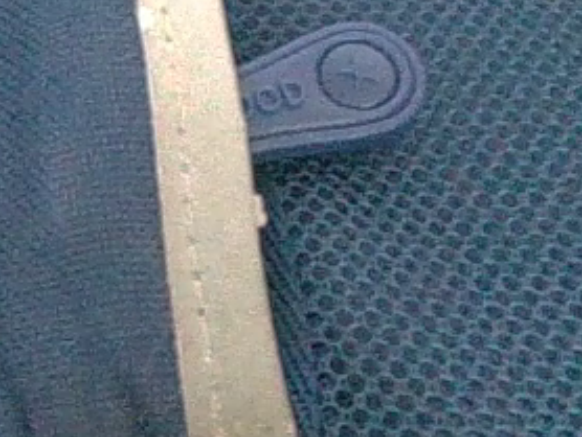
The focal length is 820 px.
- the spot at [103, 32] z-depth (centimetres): 9.4
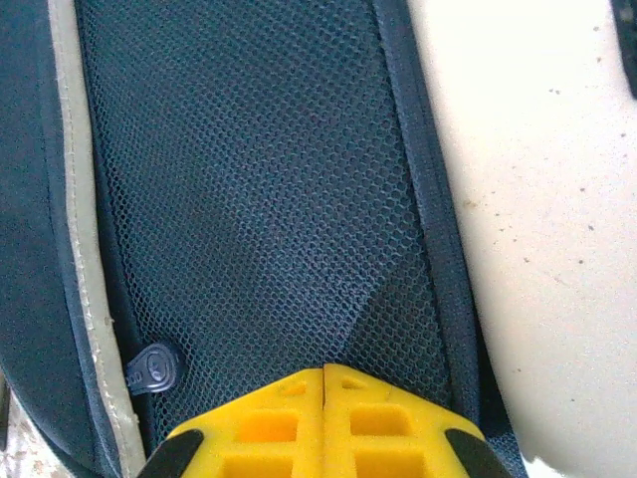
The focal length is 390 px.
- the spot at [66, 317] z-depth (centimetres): 12.2
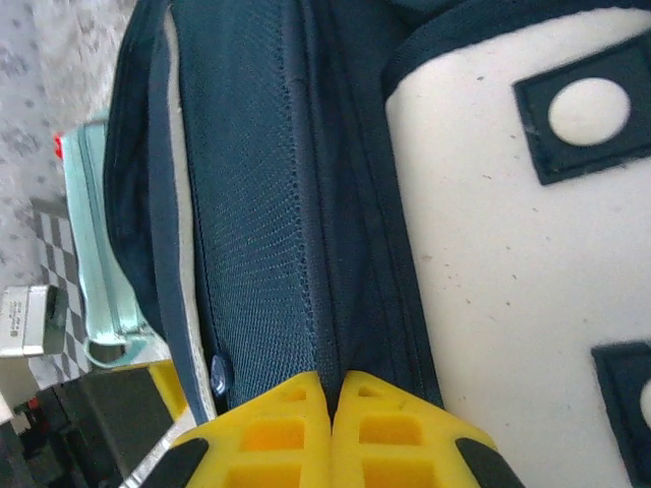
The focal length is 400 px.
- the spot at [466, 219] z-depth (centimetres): 10.2
